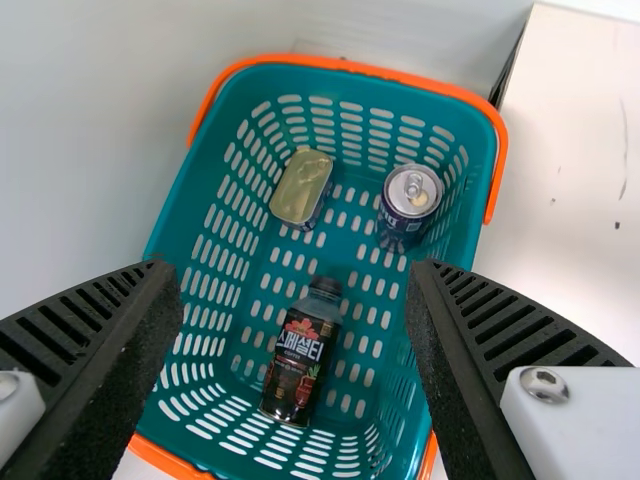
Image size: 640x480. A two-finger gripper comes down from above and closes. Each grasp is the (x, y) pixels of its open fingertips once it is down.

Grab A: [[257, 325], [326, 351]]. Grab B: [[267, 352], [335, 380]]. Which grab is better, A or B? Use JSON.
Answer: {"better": "B", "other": "finger_hits_object"}

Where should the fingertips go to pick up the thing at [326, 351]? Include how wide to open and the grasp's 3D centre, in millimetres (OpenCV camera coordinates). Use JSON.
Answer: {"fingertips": [[273, 333], [342, 358]], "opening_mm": 85, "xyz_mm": [-14, 129, 449]}

